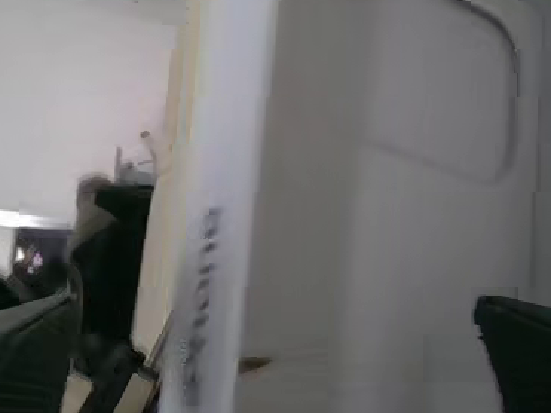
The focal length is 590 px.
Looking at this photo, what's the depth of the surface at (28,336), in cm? I'd estimate 7.6 centimeters.
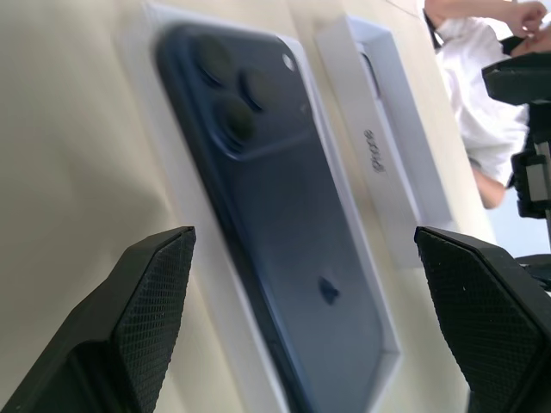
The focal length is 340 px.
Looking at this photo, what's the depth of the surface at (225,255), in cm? I'd estimate 11.3 centimeters.
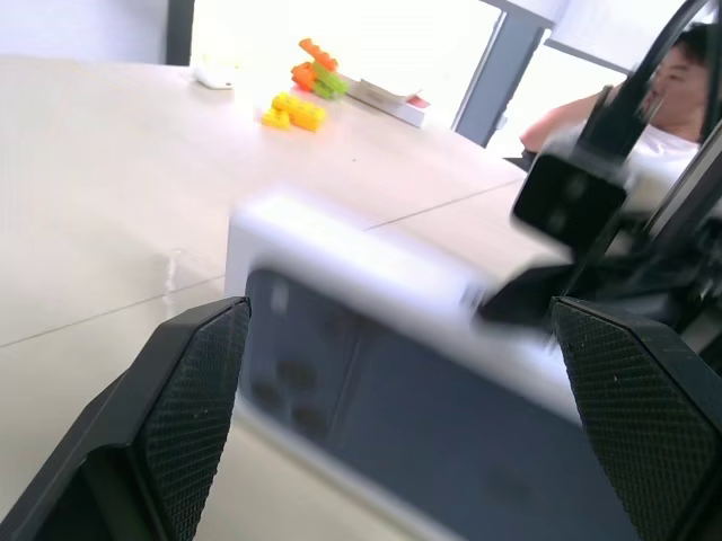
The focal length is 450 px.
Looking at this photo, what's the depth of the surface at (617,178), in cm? I'd estimate 15.7 centimeters.
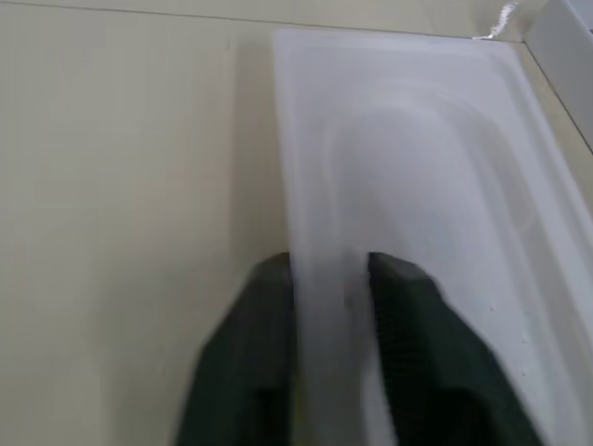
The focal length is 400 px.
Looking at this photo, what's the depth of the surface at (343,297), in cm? I'd estimate 9.4 centimeters.
